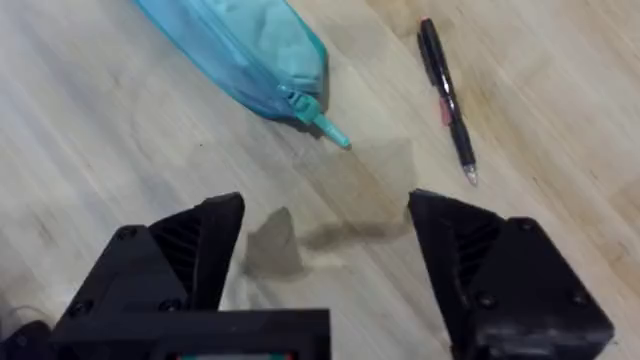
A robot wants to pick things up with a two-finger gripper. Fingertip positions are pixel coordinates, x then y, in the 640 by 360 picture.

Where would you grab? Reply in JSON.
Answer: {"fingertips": [[416, 93], [469, 70]]}

